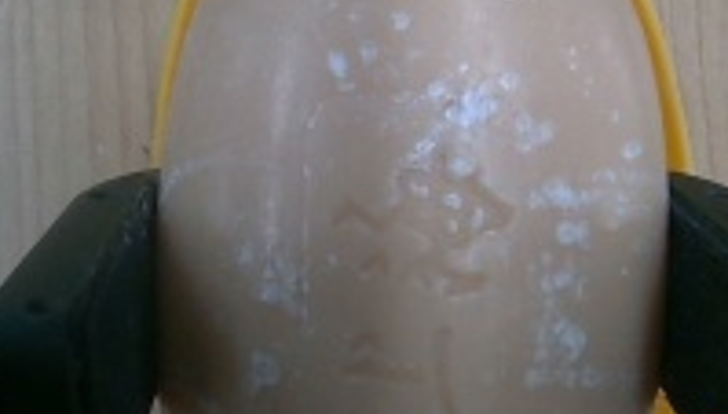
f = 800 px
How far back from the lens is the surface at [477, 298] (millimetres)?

approximately 74 mm

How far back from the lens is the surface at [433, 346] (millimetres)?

approximately 74 mm

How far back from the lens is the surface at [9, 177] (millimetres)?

approximately 160 mm

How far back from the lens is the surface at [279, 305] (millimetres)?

approximately 75 mm

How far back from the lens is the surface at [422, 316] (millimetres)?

approximately 74 mm

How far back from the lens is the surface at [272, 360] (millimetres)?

approximately 76 mm

